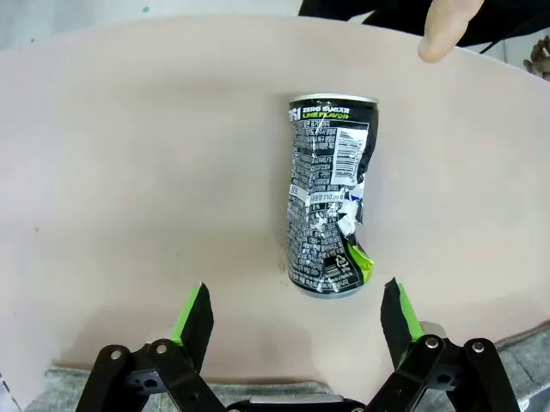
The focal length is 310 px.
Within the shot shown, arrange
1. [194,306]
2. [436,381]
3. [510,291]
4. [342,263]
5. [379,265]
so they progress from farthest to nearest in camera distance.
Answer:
[510,291]
[379,265]
[342,263]
[194,306]
[436,381]

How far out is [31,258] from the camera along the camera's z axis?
19.0 centimetres

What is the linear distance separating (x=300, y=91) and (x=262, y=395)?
0.749 ft

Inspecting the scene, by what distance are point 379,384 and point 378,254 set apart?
13.5 centimetres

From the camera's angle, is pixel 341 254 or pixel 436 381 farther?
pixel 341 254

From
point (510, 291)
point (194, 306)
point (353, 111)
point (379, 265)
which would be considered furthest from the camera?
point (510, 291)

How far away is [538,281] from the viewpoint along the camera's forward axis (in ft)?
0.829

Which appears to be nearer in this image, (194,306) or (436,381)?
(436,381)

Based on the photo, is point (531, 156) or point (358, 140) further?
point (531, 156)

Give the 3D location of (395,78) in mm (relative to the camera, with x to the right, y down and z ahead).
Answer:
(81, -92, 192)

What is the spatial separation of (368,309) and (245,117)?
16.8 cm

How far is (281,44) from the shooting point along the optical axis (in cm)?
18.0

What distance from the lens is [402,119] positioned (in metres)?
0.199

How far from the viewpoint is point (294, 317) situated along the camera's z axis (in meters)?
0.223

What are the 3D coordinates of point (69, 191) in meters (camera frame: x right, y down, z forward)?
(-0.147, -0.013, 0.184)

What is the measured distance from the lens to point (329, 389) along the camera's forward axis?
9.48 inches

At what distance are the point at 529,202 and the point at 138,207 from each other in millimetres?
334

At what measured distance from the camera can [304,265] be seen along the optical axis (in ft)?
0.558

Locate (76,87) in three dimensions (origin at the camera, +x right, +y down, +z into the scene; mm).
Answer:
(-138, -85, 169)

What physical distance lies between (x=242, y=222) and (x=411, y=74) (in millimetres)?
157

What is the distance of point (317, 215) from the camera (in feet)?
0.544

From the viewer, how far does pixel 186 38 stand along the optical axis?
0.172m

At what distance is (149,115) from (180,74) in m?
0.033
